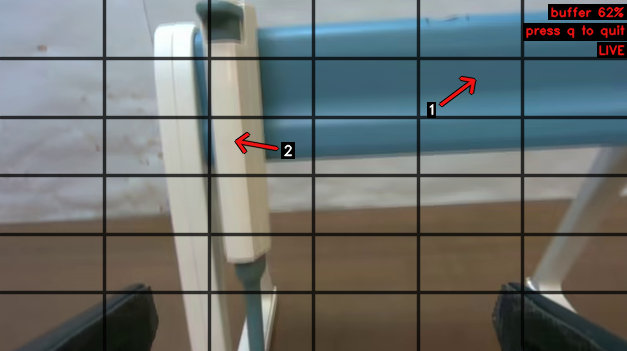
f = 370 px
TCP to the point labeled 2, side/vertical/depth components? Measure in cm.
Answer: 4.3 to the left, 0.6 up and 8.9 forward
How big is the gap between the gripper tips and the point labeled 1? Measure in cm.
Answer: 14.2
